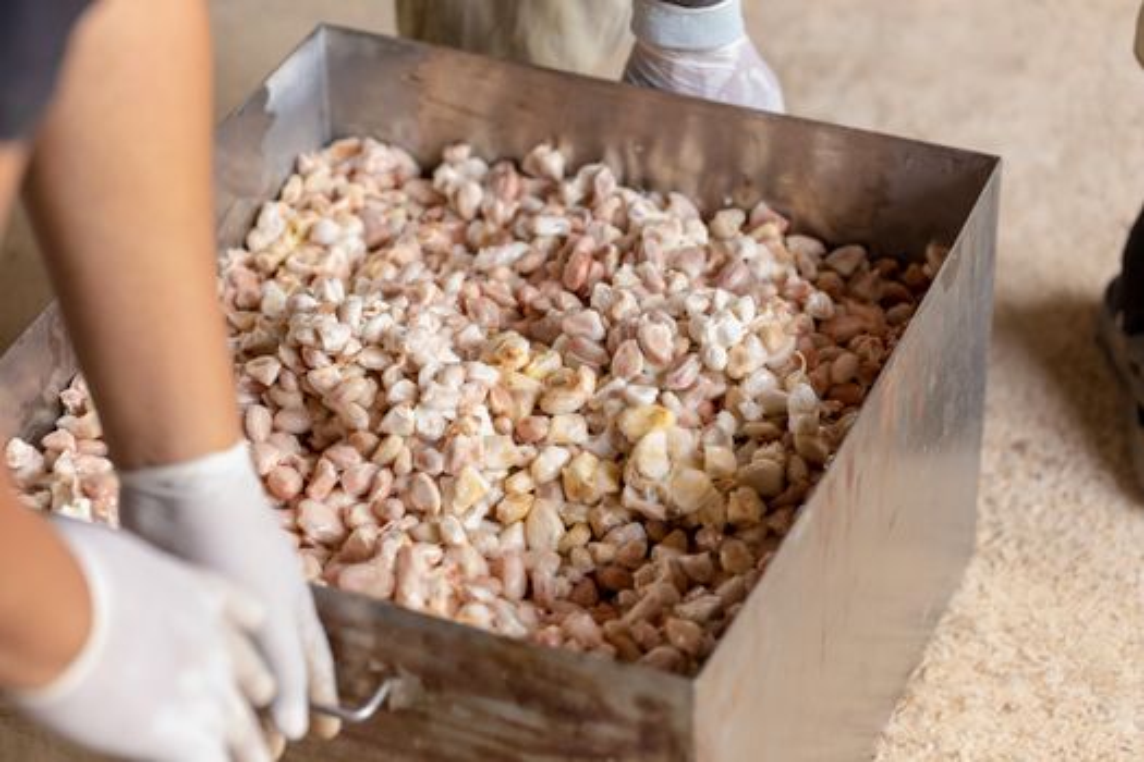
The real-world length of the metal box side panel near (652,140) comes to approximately 52 centimetres.
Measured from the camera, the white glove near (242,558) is 196 centimetres away.
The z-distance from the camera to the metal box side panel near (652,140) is 255 centimetres.
